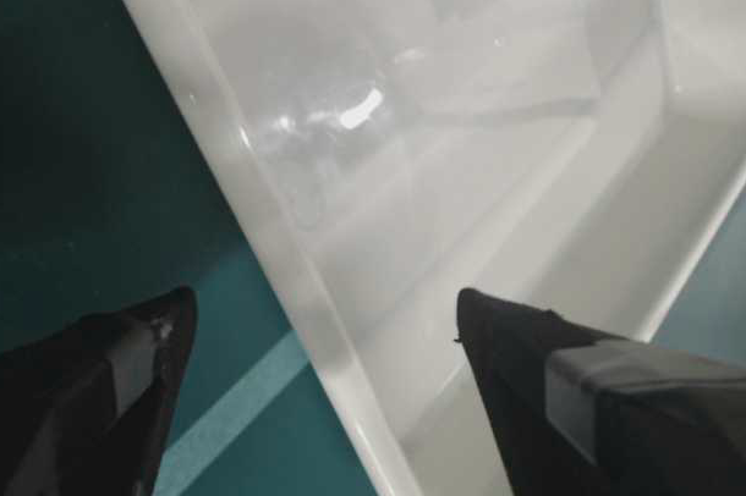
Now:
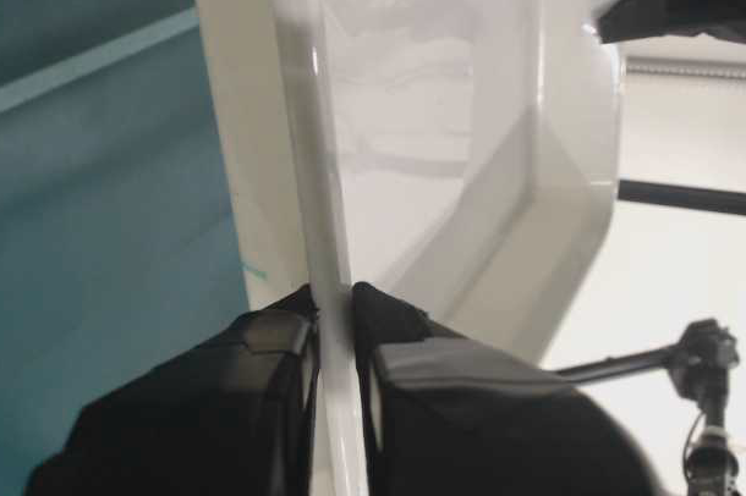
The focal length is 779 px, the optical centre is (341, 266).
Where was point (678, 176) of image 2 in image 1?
out of view
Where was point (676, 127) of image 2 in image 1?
out of view
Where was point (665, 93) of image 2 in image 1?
out of view
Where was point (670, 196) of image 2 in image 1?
out of view
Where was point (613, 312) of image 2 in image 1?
out of view
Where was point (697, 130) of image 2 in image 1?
out of view
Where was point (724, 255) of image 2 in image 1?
out of view
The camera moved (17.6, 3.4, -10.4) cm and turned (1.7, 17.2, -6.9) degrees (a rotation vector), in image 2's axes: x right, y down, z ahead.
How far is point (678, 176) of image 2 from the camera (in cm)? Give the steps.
Same point in image 1: out of view, so can't triangulate
Depth by eye ≈ 121.8 cm
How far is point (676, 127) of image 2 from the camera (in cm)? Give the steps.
Same point in image 1: out of view, so can't triangulate
Depth by eye ≈ 117.5 cm
